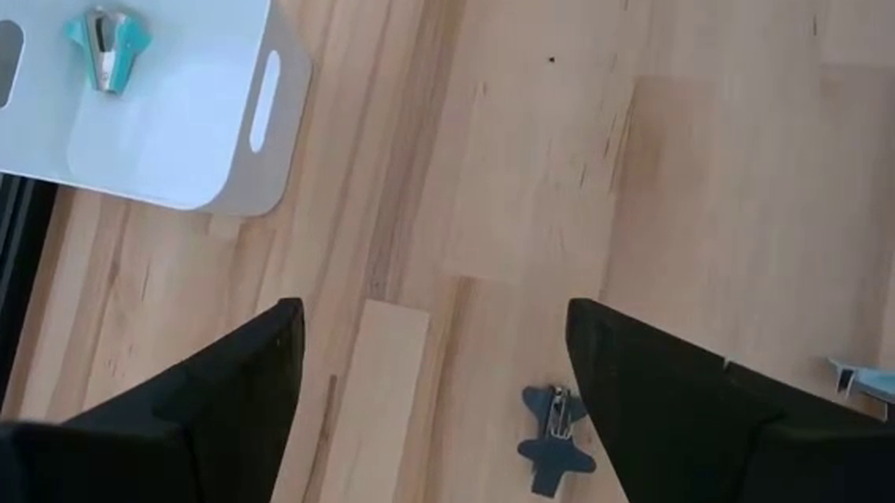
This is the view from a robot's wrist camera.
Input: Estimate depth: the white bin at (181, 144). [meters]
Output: Measured from the camera, the white bin at (181, 144) is 0.360 meters away.
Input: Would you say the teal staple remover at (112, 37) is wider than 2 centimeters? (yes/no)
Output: Yes
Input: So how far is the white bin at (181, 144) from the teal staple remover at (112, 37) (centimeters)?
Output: The segment joining the white bin at (181, 144) and the teal staple remover at (112, 37) has a length of 9.0 centimeters.
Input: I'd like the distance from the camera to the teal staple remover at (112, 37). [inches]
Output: Along the camera's viewing axis, the teal staple remover at (112, 37) is 14.1 inches out.
